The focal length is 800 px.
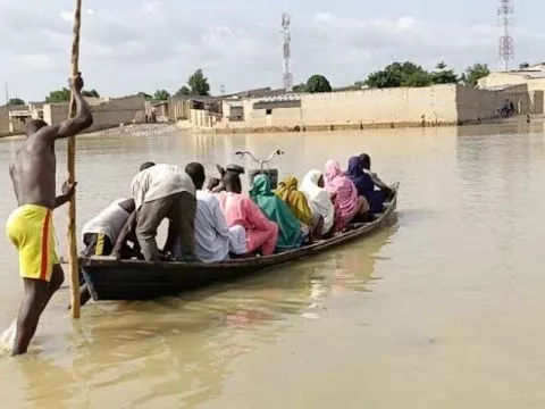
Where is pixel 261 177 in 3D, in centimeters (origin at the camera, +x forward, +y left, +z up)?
(838, 11, 28)

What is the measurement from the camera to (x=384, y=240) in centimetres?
997

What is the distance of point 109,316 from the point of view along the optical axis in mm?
6713

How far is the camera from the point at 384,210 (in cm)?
1111

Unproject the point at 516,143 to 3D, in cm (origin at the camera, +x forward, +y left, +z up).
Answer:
(2711, -833, 208)

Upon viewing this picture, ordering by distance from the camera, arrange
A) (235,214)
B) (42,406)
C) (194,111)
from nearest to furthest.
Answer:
(42,406), (235,214), (194,111)

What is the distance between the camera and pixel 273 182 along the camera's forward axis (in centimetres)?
1038

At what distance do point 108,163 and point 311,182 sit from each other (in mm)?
20202

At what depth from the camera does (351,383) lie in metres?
4.97

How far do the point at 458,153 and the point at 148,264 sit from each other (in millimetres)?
18598

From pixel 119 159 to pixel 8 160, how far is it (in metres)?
6.54

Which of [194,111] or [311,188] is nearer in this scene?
[311,188]

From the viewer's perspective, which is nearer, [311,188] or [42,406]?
[42,406]

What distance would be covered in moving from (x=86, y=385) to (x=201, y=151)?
2941 cm

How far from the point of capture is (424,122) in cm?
4469

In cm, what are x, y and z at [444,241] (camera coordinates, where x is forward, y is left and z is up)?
(964, -209, -45)

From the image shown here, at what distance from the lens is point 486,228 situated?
10.3 m

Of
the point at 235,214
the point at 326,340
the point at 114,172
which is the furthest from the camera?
the point at 114,172

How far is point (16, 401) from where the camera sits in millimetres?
4908

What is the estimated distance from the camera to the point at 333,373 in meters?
5.16

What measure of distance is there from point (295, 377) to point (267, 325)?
124 centimetres

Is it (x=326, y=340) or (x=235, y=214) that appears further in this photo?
(x=235, y=214)

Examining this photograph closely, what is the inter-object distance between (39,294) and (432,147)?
23.4 m
